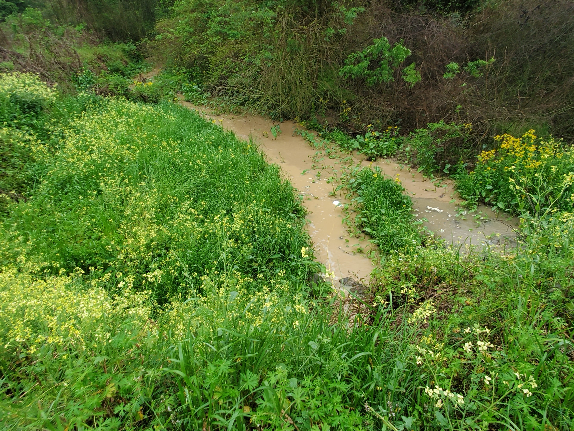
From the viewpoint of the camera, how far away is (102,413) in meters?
1.71

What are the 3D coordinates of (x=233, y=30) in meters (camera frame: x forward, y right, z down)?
(9.70, -1.43, -5.01)

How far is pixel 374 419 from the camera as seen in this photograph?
1943 millimetres

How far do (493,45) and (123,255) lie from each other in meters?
7.94

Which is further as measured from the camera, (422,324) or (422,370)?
(422,324)

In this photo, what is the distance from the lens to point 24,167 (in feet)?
16.7

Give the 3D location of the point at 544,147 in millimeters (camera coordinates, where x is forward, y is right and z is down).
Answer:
(5718, 4288, -1129)

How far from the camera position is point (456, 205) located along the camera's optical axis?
5754 mm

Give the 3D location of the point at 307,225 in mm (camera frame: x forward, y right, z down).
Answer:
(5467, 333, 144)

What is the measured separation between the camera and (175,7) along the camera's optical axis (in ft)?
40.6

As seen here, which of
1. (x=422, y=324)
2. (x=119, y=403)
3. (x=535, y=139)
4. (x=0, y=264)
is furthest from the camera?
(x=535, y=139)

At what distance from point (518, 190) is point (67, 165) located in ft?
21.1

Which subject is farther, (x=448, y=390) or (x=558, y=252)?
(x=558, y=252)

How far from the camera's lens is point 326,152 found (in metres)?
7.86

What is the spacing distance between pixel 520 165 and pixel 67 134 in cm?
727

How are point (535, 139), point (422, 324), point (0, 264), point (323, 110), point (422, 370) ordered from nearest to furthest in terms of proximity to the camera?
1. point (422, 370)
2. point (422, 324)
3. point (0, 264)
4. point (535, 139)
5. point (323, 110)

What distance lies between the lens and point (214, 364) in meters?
1.87

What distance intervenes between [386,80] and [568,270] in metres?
6.23

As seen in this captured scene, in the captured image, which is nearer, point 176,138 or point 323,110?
point 176,138

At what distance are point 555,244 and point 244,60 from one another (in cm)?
874

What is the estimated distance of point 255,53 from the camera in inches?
371

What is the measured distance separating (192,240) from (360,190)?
120 inches

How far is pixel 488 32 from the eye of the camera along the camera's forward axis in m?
7.39
